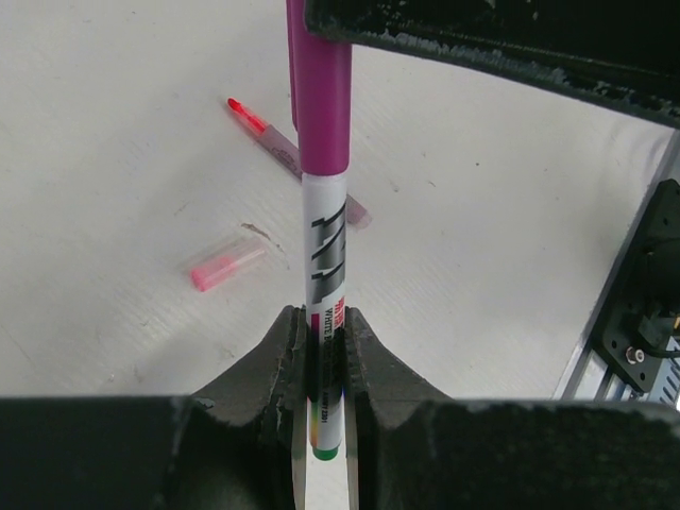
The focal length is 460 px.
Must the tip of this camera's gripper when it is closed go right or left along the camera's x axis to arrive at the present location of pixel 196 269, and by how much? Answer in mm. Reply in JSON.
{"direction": "left", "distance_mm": 68}

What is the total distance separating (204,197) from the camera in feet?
0.78

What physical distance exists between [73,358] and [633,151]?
46.7 centimetres

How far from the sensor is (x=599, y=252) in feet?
1.23

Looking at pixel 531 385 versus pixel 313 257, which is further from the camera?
pixel 531 385

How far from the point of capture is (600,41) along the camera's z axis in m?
0.07

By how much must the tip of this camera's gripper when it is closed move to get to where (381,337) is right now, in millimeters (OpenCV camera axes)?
(29, 29, 123)

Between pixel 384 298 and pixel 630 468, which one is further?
pixel 384 298

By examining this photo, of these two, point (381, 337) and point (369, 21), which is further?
point (381, 337)

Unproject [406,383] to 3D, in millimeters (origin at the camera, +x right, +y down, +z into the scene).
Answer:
(12, 24, 85)

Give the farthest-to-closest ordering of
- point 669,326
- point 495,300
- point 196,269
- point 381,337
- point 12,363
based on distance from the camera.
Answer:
1. point 669,326
2. point 495,300
3. point 381,337
4. point 196,269
5. point 12,363

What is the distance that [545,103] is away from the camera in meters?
0.38

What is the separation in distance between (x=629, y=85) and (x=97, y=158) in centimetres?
22.0

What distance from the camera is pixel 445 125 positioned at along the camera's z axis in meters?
0.32

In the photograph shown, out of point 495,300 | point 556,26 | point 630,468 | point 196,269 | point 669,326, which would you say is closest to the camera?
point 630,468

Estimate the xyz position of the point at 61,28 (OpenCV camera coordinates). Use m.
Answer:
(-0.136, -0.110, 0.221)

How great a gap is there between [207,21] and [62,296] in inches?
6.51

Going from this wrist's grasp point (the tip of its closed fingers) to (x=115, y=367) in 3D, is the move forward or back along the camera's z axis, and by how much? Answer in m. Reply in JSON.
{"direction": "forward", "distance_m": 0.058}

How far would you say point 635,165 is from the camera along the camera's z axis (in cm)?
42.0

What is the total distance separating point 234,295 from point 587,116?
0.34 meters

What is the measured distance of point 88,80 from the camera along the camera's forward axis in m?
0.22

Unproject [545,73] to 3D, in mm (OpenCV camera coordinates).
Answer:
(31, -27, 70)

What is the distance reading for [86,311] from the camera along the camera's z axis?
20.6 centimetres

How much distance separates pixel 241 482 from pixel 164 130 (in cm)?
21.8

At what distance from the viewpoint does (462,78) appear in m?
0.34

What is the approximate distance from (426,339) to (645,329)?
0.21 metres

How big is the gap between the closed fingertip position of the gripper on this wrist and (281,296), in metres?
0.10
